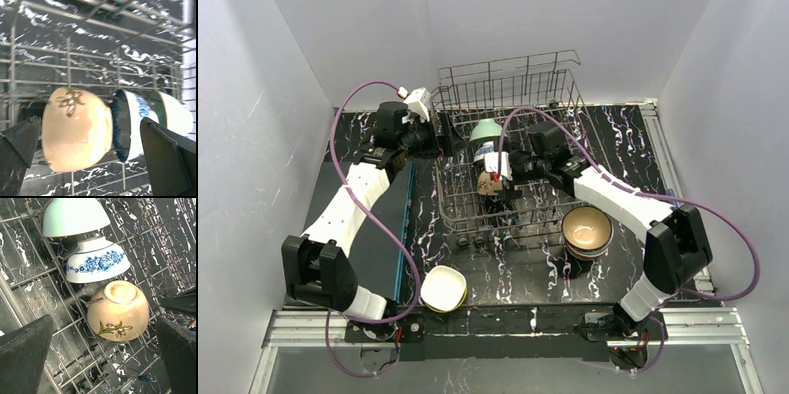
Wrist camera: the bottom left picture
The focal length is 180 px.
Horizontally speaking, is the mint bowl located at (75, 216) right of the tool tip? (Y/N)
N
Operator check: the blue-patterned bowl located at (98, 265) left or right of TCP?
left
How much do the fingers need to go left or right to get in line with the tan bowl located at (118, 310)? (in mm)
20 mm right
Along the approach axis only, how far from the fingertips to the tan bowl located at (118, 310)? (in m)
approx. 0.08 m
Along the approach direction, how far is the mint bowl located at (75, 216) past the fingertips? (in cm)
approx. 18 cm
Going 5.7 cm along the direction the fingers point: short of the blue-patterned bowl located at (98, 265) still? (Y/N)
Y
